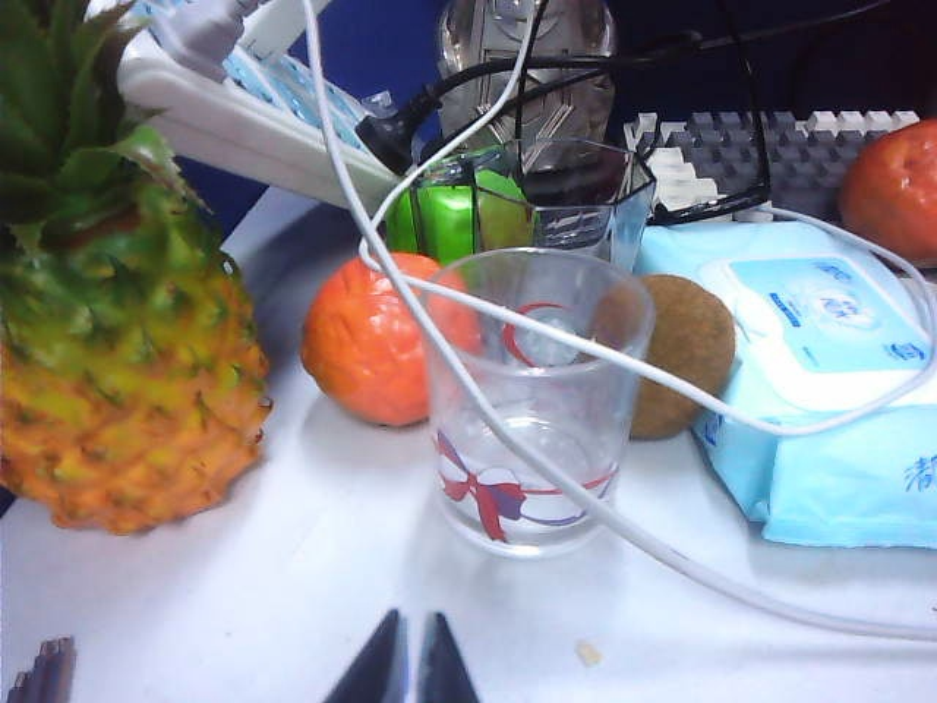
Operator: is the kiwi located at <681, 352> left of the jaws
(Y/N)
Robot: N
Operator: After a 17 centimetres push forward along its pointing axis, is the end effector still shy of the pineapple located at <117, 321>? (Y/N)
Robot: N
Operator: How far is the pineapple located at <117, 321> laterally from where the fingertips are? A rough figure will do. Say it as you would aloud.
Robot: left ten centimetres
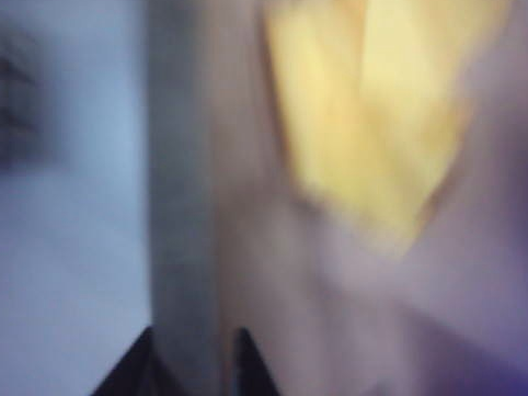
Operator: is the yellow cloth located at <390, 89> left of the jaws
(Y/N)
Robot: N
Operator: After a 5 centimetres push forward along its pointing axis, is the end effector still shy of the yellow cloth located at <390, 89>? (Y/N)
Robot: Y
